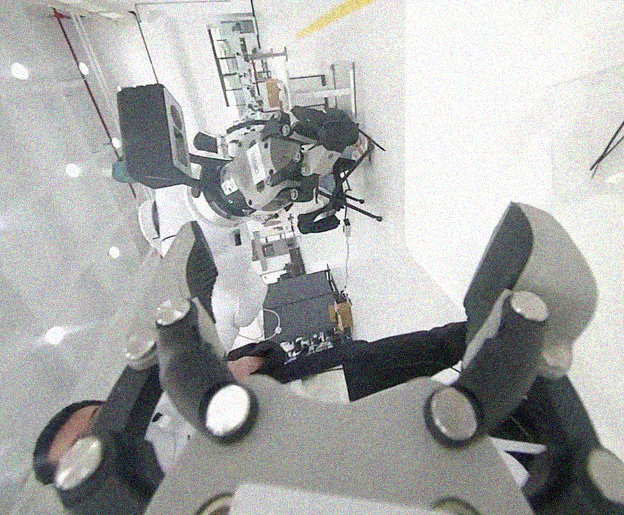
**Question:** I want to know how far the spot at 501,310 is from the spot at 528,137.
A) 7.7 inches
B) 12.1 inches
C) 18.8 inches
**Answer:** B

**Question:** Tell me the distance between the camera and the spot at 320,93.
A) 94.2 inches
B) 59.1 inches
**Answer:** A

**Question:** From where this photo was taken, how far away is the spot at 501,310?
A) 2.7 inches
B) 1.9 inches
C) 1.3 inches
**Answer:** A

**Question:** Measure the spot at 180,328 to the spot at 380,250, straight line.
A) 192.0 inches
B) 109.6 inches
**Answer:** B

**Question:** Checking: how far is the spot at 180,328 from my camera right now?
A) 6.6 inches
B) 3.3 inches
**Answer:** B

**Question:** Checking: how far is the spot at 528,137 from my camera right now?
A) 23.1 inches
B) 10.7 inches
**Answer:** B

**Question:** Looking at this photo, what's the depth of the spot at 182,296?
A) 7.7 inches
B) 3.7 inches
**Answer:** B

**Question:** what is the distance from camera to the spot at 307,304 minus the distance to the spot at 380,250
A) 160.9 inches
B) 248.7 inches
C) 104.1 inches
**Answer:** C

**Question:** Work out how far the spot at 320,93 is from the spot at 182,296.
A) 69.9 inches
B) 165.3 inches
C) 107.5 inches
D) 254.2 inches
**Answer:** C

